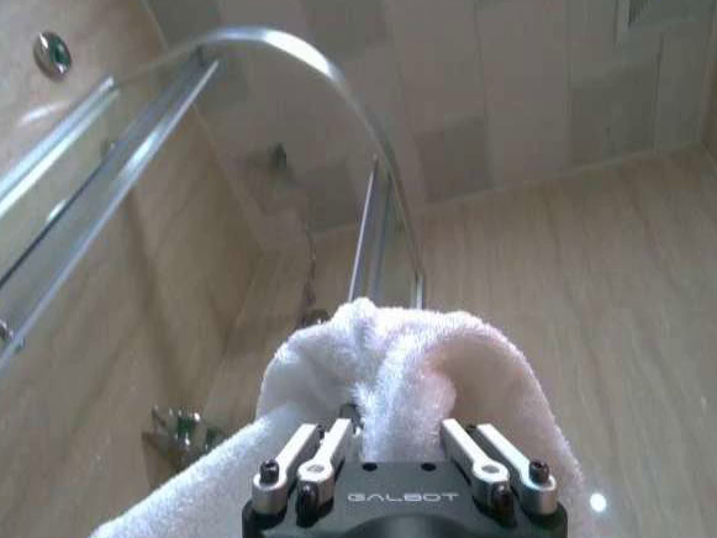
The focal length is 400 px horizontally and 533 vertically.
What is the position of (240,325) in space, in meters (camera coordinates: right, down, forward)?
(-0.521, 0.186, 1.783)

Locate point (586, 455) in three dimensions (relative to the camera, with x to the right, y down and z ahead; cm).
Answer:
(58.1, 35.7, 99.1)

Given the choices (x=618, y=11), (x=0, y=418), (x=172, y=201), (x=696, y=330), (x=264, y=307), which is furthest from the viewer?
(x=264, y=307)

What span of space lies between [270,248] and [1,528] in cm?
126.1

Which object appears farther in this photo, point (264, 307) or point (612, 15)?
point (264, 307)

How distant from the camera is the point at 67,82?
122.2 cm

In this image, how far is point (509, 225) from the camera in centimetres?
159.6

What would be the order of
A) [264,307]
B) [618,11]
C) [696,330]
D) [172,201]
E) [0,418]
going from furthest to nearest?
[264,307] → [172,201] → [618,11] → [696,330] → [0,418]

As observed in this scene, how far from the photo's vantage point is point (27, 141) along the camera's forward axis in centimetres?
109.9

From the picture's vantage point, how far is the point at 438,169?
1.679 metres

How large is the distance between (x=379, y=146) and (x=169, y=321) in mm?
885

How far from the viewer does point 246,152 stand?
1717 millimetres

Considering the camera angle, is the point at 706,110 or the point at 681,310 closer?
the point at 681,310

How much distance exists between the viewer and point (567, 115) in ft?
4.933

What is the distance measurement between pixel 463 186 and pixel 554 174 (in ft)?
1.203

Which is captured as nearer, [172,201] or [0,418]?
[0,418]

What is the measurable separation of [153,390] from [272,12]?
1075 mm

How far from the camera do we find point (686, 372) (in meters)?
1.055

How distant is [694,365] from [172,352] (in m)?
1.636

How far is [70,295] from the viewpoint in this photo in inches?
44.95

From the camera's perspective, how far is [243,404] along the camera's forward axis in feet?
4.946

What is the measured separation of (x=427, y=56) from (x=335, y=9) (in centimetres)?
35.1

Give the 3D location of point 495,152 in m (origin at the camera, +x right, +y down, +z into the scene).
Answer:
(0.553, -0.352, 1.612)
